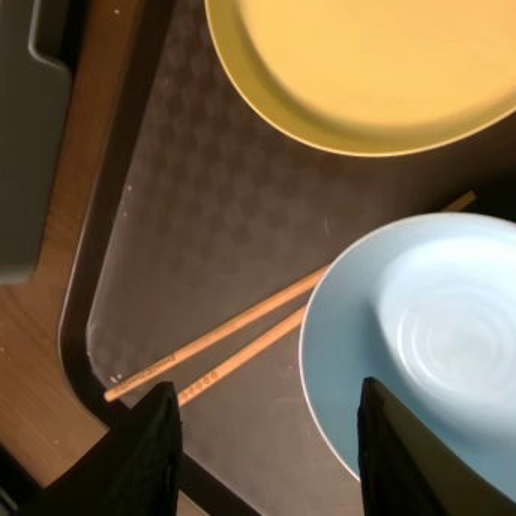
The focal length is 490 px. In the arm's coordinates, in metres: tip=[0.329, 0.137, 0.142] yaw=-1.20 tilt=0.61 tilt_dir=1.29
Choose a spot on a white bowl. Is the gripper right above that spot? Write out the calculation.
White bowl: pixel (462, 312)
Spot straight below the gripper: (415, 300)
Error right in the image ≈ 0.020 m
Error up in the image ≈ -0.004 m
Image right, in the arm's axes = (cos(yaw), sin(yaw)) = (cos(-1.20), sin(-1.20)) = (0.362, -0.932)
Image up, in the arm's axes = (-sin(yaw), cos(yaw)) = (0.932, 0.362)
Move = error right × image right + error up × image up = 0.020 × (0.362, -0.932) + (-0.004) × (0.932, 0.362) = (0.004, -0.020) m
Goal = tip + move = (0.329, 0.137) + (0.004, -0.020) = (0.333, 0.117) m
Length of the move = √(0.004² + (-0.020)²) = 0.02040 m
Lined up (within 0.02 m)? 0.02040 ≥ 0.02, so no
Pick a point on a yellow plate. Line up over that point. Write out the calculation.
Yellow plate: pixel (386, 63)
Spot straight below the gripper: (415, 300)
Error right in the image ≈ -0.017 m
Error up in the image ≈ 0.108 m
Image right, in the arm's axes = (cos(yaw), sin(yaw)) = (cos(-1.20), sin(-1.20)) = (0.362, -0.932)
Image up, in the arm's axes = (-sin(yaw), cos(yaw)) = (0.932, 0.362)
Move = error right × image right + error up × image up = -0.017 × (0.362, -0.932) + 0.108 × (0.932, 0.362) = (0.095, 0.055) m
Goal = tip + move = (0.329, 0.137) + (0.095, 0.055) = (0.424, 0.192) m
Length of the move = √(0.095² + 0.055²) = 0.110 m
Lined up already (within 0.02 m)? 0.110 ≥ 0.02, so no
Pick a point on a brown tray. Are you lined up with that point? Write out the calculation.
Brown tray: pixel (228, 207)
Spot straight below the gripper: (415, 300)
Error right in the image ≈ -0.105 m
Error up in the image ≈ 0.042 m
Image right, in the arm's axes = (cos(yaw), sin(yaw)) = (cos(-1.20), sin(-1.20)) = (0.362, -0.932)
Image up, in the arm's axes = (-sin(yaw), cos(yaw)) = (0.932, 0.362)
Move = error right × image right + error up × image up = -0.105 × (0.362, -0.932) + 0.042 × (0.932, 0.362) = (0.001, 0.113) m
Goal = tip + move = (0.329, 0.137) + (0.001, 0.113) = (0.330, 0.250) m
Length of the move = √(0.001² + 0.113²) = 0.113 m
Lined up (within 0.02 m)? 0.113 ≥ 0.02, so no
